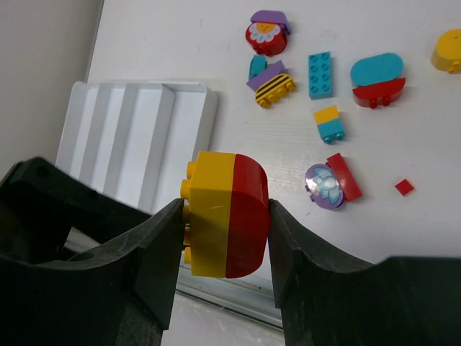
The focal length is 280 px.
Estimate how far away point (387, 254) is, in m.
0.361
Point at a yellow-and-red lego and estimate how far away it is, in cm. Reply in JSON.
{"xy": [225, 215], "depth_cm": 12.8}
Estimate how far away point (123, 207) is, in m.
0.195
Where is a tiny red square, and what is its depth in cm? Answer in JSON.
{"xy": [403, 186], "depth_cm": 35.7}
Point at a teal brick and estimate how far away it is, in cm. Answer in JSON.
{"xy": [322, 74], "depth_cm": 40.5}
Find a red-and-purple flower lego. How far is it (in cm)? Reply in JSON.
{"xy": [268, 32], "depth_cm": 44.0}
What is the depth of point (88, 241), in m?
0.611
